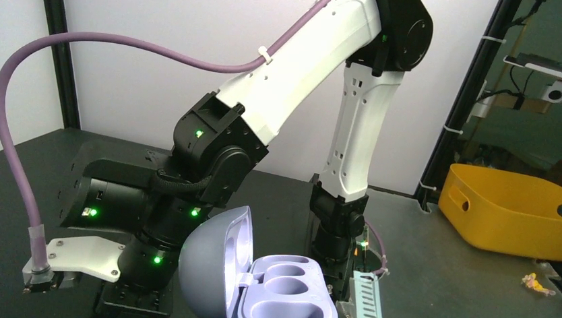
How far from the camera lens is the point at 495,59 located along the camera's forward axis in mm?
629

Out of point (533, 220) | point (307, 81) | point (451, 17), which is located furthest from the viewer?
point (451, 17)

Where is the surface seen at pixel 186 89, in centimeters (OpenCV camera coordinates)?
(-25.5, -18.8, 79.5)

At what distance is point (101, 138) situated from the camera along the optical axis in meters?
0.818

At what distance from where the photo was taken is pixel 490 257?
619mm

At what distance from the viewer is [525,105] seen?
68.8 centimetres

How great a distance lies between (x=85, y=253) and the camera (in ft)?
0.923

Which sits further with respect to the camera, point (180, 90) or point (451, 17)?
point (180, 90)

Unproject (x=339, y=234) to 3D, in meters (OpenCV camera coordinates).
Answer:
(0.094, 0.119, 0.464)

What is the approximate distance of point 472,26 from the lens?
2.047 ft

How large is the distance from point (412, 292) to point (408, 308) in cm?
4.0

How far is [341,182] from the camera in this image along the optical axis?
430 millimetres

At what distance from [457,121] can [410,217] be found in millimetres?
256

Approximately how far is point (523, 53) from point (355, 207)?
19.11 inches

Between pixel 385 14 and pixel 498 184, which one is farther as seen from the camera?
pixel 498 184

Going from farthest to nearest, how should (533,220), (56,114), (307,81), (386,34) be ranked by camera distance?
1. (56,114)
2. (533,220)
3. (386,34)
4. (307,81)

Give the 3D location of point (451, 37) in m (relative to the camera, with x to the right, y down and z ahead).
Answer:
(0.377, -0.270, 0.640)

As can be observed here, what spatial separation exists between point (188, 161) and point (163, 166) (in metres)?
0.022

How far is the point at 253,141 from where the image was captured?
273 mm

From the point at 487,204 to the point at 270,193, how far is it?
1.519 ft

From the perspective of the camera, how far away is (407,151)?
2.505ft

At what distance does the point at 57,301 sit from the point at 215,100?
0.345 meters

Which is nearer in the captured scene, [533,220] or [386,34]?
[386,34]
